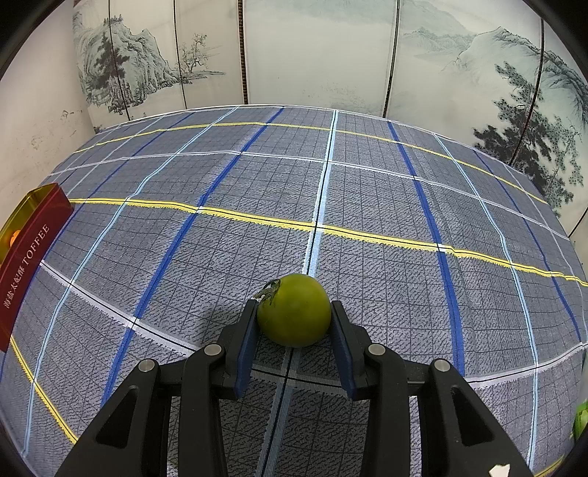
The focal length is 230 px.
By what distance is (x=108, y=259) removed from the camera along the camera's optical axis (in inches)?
5.86

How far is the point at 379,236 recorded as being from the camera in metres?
0.17

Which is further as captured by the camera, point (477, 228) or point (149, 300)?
point (477, 228)

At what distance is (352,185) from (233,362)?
7.48 inches

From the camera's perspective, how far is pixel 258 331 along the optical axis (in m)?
0.11

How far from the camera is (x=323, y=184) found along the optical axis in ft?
0.68

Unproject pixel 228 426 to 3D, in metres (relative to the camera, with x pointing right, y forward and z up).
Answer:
(-0.032, 0.085, -0.090)

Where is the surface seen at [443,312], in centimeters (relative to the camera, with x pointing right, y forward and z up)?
(10.1, 12.2, -4.3)

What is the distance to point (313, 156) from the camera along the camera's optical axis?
0.809 feet

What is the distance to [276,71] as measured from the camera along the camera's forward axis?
586 millimetres

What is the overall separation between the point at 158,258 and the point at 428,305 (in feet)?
0.64

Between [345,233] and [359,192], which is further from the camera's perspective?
[359,192]

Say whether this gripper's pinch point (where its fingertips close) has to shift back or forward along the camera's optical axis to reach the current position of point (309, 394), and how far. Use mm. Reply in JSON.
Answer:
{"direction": "back", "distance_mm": 32}

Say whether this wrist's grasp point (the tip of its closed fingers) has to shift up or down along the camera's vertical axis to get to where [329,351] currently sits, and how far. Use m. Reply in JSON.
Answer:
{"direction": "down", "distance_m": 0.019}

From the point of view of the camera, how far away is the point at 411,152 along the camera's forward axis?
27.4 centimetres

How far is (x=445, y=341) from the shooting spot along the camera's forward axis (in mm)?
109

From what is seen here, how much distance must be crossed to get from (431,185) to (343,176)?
4.38 inches

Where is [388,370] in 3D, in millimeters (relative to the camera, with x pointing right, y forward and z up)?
(33, 63, -41)

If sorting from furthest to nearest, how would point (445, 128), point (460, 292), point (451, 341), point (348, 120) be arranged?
1. point (445, 128)
2. point (348, 120)
3. point (460, 292)
4. point (451, 341)

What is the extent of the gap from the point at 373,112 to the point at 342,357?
0.79m

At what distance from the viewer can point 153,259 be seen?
0.15 m

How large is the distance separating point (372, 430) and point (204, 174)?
24.9cm

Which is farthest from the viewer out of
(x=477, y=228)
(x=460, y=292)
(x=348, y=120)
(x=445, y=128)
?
(x=445, y=128)

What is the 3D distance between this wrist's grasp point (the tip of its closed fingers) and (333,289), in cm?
2.8

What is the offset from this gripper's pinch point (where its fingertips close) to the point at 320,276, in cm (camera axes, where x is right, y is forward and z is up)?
(1.7, 1.4, 1.9)

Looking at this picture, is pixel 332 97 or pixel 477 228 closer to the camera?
pixel 477 228

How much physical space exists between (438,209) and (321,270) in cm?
14.7
